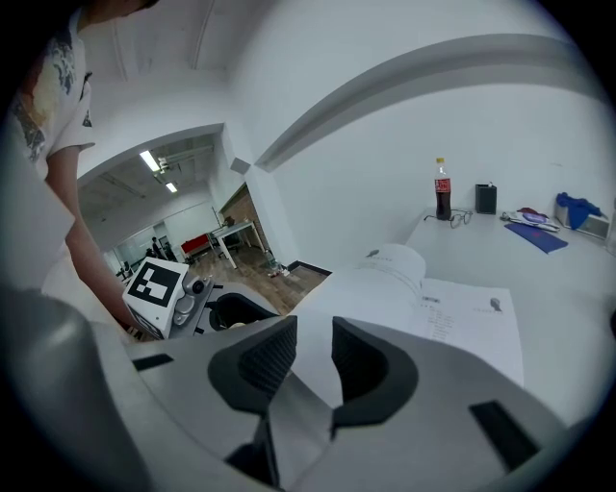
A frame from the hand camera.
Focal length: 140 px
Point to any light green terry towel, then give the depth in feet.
The camera can't see the light green terry towel from here.
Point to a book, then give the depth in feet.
(423, 299), 0.7 feet
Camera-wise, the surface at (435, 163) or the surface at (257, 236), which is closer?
the surface at (435, 163)
